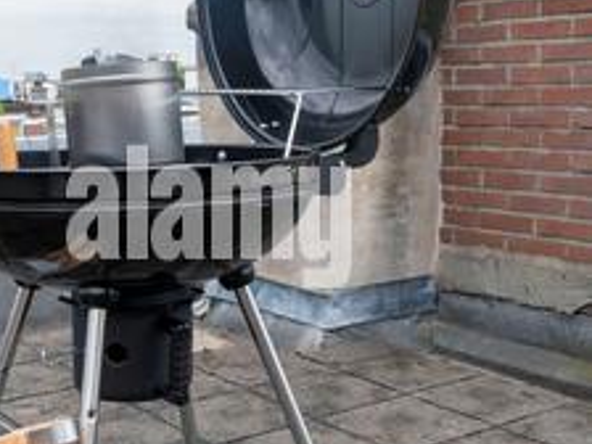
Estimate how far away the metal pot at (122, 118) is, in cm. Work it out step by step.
Edges: (63, 111), (181, 111)
Real size ≈ 23.2 cm
Apparent size = 181 − 63 = 118 px
Focal length ≈ 1050 px
Depth = focal length × real size ÷ apparent size = 1050 × 23.2 ÷ 118 = 206.4 cm
